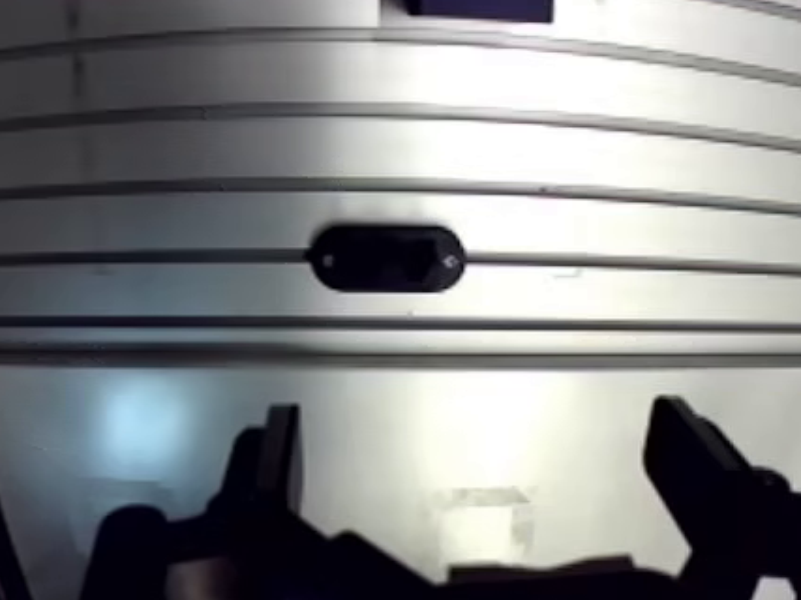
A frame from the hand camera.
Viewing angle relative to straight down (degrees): 21 degrees
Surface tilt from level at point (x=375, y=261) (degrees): 15 degrees
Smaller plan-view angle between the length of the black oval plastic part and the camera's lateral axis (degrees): 1 degree
